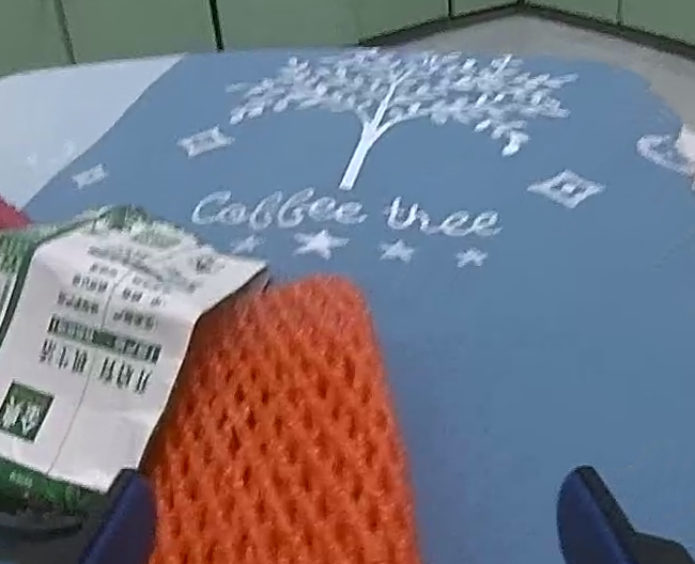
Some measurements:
* **depth of the spot at (643, 362):** 18.6 cm.
* **further back: the spot at (288, 237) or the spot at (523, 435):** The spot at (288, 237).
* **viewer distance to the spot at (319, 168):** 30.1 cm.
* **the spot at (428, 155) depth (from camera):** 30.4 cm.
* **measured depth of the spot at (497, 44):** 210.2 cm.
* **spatial distance the spot at (523, 435) to the spot at (364, 43):** 207.4 cm.
* **the spot at (364, 43) depth:** 206.9 cm.
* **d(the spot at (643, 362), the spot at (319, 168)):** 17.3 cm.
